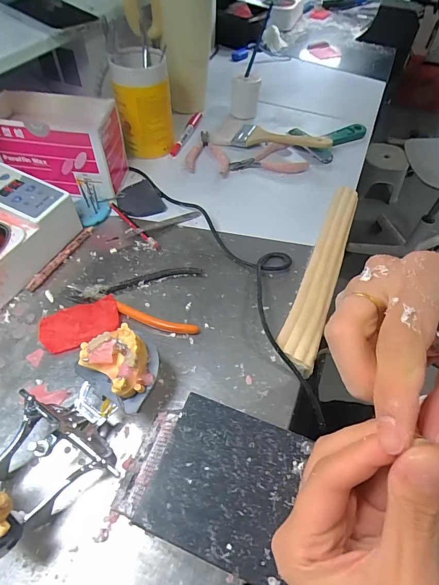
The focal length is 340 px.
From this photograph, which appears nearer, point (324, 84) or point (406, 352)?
point (406, 352)

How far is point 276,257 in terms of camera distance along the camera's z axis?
1.420 ft

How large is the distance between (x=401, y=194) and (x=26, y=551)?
6.349 feet

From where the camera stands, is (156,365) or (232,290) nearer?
(156,365)

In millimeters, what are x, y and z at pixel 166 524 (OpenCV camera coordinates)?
(-30, 131, 192)

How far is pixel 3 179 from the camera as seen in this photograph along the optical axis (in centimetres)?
40.6

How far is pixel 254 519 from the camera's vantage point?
19.6cm

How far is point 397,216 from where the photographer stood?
1693mm

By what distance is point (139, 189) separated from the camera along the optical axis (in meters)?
0.495

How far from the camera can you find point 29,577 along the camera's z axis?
238 mm

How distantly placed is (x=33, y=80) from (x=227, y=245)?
1.254 feet

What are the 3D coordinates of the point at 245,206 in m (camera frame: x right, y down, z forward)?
(0.042, -0.142, 0.565)

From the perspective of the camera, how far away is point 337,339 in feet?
0.504

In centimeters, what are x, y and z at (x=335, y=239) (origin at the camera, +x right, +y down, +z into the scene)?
(15.4, -7.0, 45.3)

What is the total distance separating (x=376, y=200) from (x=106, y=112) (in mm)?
1655

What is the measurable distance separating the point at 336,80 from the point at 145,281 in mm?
700

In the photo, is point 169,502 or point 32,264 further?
point 32,264

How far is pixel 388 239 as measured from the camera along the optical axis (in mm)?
1500

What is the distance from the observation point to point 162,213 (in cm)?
47.9

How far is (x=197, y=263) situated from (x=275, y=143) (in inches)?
11.66

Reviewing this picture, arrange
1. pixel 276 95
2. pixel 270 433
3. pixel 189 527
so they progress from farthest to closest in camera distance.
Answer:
pixel 276 95 > pixel 270 433 > pixel 189 527

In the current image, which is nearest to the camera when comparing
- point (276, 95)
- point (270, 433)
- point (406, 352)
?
point (406, 352)

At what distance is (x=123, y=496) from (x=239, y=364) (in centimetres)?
15.1
